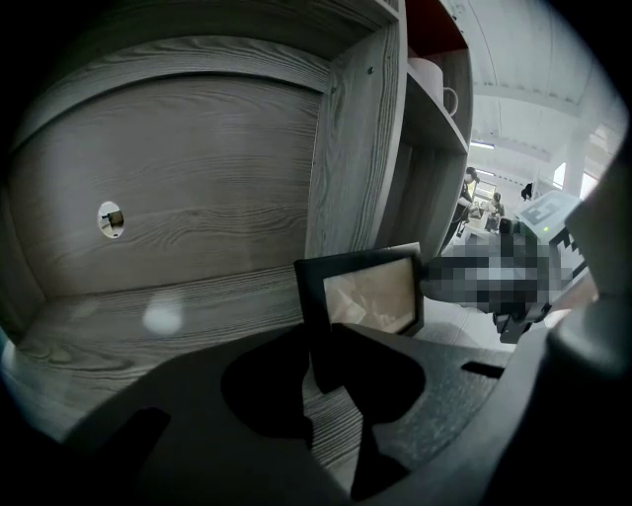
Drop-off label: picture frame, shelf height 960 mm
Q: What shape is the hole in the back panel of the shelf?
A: The hole is round.
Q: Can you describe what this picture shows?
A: A wide-angle view from a gripper shows its dark fingers at a small black-framed item in front of a grey wood-grain shelf unit, with a bright room in the background on the right.
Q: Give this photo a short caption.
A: Gripper at a wooden shelf unit
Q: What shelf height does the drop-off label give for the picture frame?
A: The label gives a shelf height of 960 mm.
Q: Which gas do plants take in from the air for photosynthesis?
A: Carbon dioxide
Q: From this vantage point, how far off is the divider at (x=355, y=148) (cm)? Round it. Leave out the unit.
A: 13
